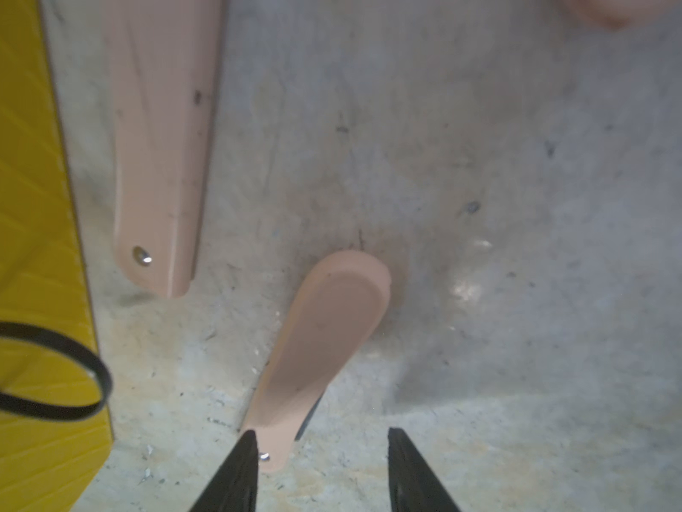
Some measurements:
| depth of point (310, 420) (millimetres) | 111 |
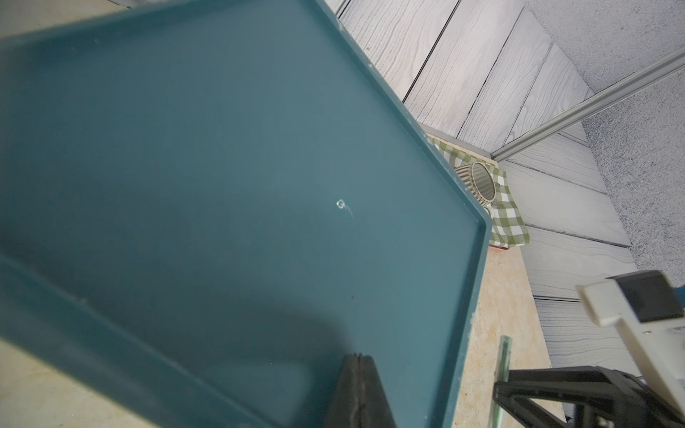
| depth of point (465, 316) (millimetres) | 139 |
